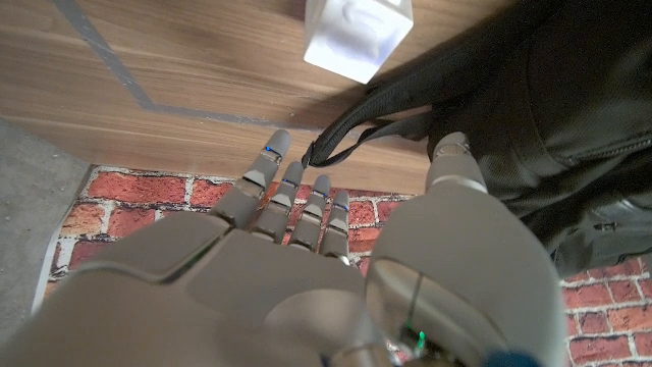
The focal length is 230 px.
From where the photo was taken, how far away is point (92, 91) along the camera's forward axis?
26.7 cm

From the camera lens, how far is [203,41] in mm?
206

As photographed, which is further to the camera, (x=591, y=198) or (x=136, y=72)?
(x=136, y=72)

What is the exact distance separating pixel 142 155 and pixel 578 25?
587 millimetres

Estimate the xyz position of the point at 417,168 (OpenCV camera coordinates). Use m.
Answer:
(0.180, -0.043, 0.467)

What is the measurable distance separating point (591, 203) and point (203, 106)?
1.276 feet

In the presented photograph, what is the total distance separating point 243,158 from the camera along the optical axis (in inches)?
17.26

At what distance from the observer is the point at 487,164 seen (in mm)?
190

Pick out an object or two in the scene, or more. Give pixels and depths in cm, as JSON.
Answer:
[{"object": "black strap", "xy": [342, 123], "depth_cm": 26.0}]

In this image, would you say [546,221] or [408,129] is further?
[408,129]

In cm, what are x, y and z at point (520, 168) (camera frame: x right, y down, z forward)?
(14.5, -1.6, 17.3)

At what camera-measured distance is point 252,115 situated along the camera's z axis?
1.016 feet

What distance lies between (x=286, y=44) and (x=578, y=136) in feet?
0.74

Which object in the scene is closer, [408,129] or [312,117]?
[408,129]

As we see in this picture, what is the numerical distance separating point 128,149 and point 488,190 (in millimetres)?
544

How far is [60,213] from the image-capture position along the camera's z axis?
0.43m

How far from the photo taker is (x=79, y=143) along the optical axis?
1.261 feet

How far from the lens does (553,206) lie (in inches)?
7.08
